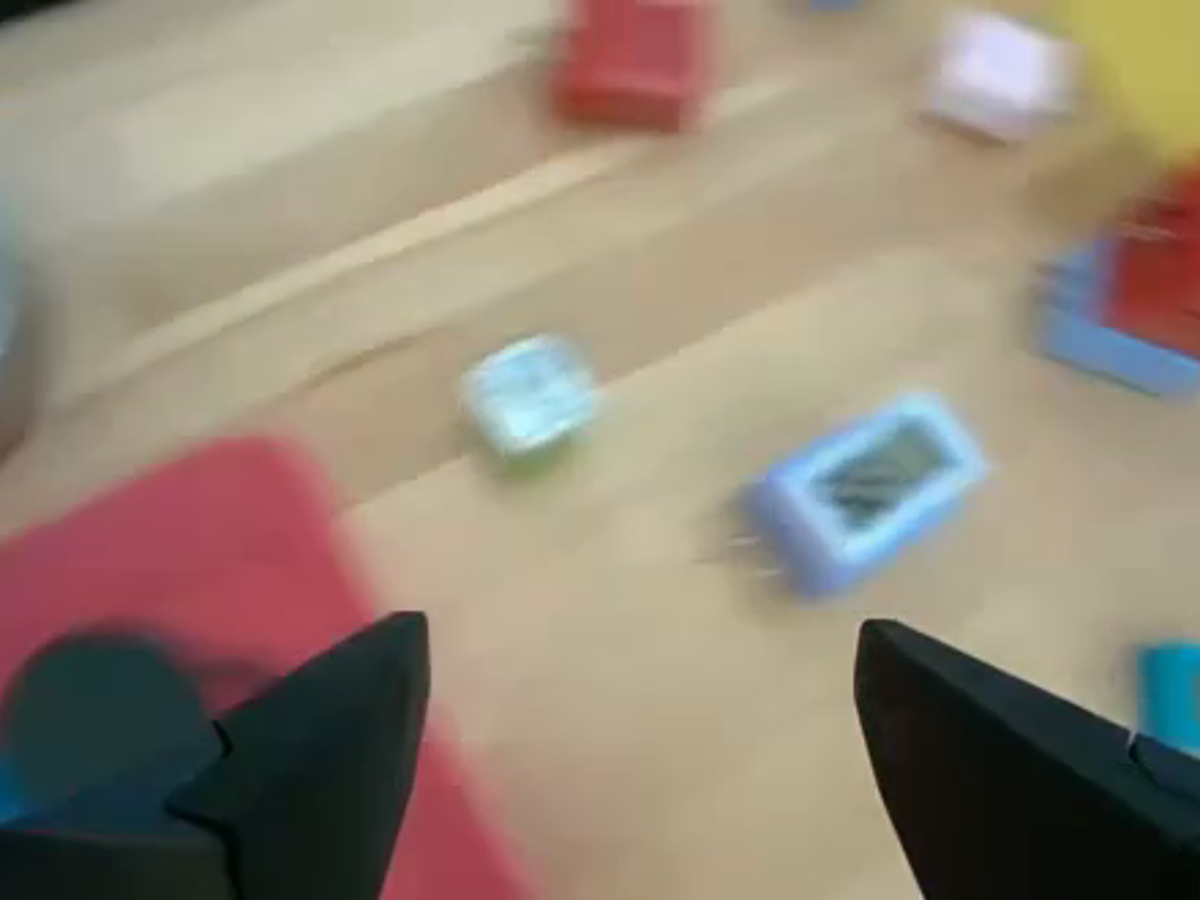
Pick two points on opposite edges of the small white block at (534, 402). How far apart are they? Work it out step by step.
True span ≈ 3.7 cm
Endpoints: (499, 350), (563, 445)
Apparent span = √((563 − 499)² + (445 − 350)²) = 115 px
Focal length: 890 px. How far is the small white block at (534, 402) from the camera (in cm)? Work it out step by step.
Distance from the camera = focal length × true span ÷ apparent span = 890 × 3.7 ÷ 115 = 28.6 cm
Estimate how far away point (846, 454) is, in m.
0.29
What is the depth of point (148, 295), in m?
0.32
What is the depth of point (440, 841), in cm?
24.5
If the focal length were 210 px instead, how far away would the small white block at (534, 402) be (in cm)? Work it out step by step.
Distance from the camera = focal length × true span ÷ apparent span = 210 × 3.7 ÷ 115 = 6.8 cm
